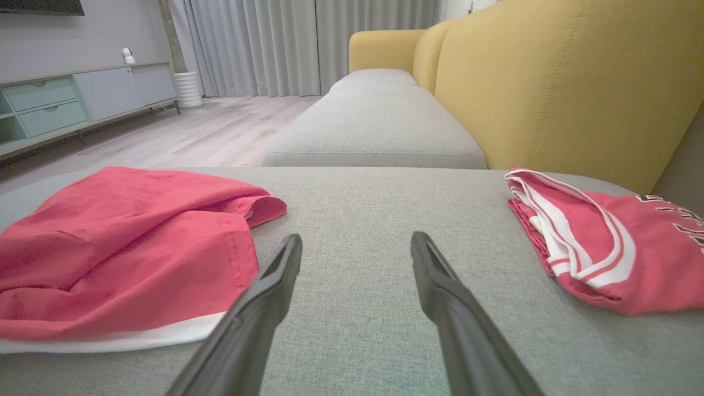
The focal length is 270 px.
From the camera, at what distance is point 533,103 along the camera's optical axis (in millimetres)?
514

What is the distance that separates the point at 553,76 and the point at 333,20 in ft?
11.505

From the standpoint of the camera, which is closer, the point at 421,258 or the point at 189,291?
the point at 421,258

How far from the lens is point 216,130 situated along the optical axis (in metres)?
2.186

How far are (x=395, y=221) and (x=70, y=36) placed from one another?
3150mm

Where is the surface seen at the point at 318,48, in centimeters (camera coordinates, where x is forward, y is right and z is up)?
(336.3, -42.1, 215.5)

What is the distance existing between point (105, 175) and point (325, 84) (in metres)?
3.740

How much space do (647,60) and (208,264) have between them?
700 mm

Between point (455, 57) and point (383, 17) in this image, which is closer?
point (455, 57)

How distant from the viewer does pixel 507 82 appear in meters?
0.602

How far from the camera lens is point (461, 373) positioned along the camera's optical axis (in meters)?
0.063

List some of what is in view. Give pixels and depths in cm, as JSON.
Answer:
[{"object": "yellow backrest", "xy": [550, 82], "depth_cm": 47.8}, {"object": "garment", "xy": [126, 242], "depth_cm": 20.4}, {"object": "jersey", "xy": [605, 242], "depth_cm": 22.5}]

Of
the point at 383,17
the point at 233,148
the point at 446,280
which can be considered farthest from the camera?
the point at 383,17

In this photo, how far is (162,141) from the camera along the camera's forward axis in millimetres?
1973

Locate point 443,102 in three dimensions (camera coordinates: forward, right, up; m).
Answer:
(1.238, 0.417, 0.545)

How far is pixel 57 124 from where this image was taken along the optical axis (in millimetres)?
1690

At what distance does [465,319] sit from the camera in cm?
6.9

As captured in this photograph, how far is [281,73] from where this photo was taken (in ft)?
11.584
